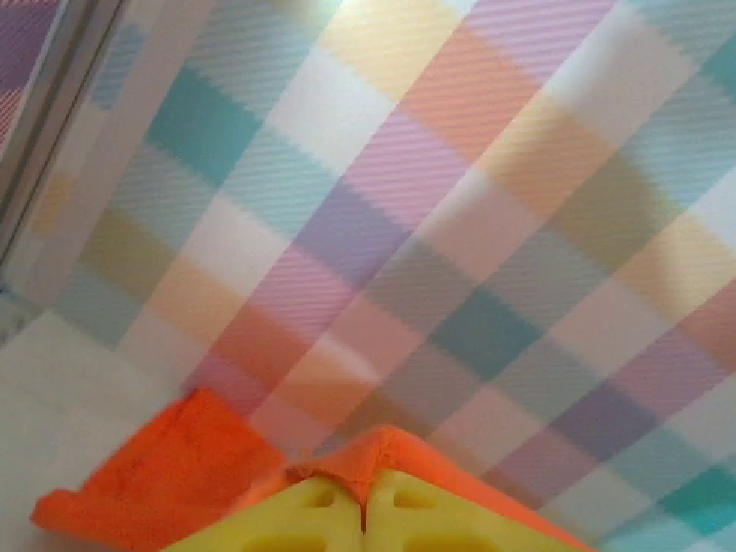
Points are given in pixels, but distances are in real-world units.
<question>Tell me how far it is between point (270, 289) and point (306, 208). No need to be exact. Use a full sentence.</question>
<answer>The distance of point (270, 289) from point (306, 208) is about 0.10 m.</answer>
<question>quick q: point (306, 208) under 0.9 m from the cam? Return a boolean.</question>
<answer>True</answer>
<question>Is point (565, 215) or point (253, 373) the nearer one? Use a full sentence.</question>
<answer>Measured from the camera, the closer of point (565, 215) and point (253, 373) is point (565, 215).</answer>
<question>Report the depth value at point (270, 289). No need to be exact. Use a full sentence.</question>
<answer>The distance from the camera to point (270, 289) is 0.63 m.</answer>
